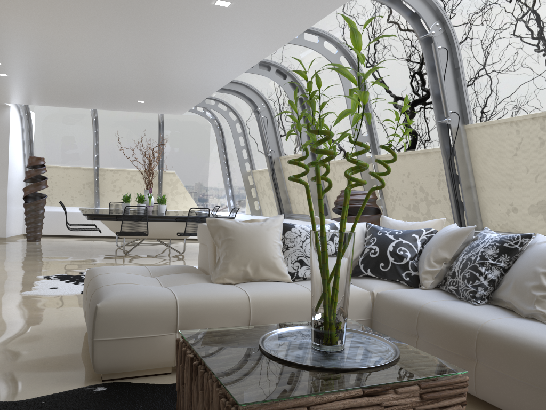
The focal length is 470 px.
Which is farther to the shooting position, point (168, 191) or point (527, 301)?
point (168, 191)

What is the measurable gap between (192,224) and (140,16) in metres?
3.63

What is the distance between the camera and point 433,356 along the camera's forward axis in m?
2.03

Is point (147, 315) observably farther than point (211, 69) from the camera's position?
No

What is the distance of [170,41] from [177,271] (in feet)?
10.2

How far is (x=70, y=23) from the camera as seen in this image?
5.13 meters

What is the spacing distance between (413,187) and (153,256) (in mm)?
4787

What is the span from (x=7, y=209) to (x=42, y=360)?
8.55 meters

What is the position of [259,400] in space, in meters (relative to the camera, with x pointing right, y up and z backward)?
(-0.04, -0.63, -1.51)

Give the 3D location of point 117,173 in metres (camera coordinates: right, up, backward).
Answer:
(-3.89, 0.78, -11.79)

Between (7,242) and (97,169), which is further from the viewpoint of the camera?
(97,169)

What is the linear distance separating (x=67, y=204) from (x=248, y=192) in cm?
476

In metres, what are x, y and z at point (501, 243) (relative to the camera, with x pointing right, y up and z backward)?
(1.42, -0.24, -2.93)

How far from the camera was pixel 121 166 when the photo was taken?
1183 centimetres

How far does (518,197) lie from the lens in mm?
4513

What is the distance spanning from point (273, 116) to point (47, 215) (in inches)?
244

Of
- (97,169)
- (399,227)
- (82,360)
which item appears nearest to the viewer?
(82,360)

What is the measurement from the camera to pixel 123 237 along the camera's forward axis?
27.2 feet

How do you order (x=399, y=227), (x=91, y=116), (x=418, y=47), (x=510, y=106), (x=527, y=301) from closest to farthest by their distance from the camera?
(x=527, y=301) → (x=399, y=227) → (x=510, y=106) → (x=418, y=47) → (x=91, y=116)

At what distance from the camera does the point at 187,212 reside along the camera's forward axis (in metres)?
9.82

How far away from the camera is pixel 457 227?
3621 millimetres

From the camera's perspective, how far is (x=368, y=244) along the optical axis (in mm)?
3792

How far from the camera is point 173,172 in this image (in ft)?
39.3
